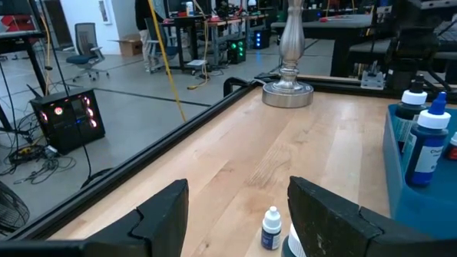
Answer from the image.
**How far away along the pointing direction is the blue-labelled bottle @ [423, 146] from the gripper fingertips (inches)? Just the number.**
6.8

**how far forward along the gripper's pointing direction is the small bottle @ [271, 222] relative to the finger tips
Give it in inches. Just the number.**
3.9

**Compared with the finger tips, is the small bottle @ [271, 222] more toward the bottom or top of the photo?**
bottom

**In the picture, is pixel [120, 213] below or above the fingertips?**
below

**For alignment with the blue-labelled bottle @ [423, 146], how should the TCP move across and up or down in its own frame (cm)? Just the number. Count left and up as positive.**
-23.5, -4.9

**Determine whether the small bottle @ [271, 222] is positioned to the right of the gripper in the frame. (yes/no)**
yes

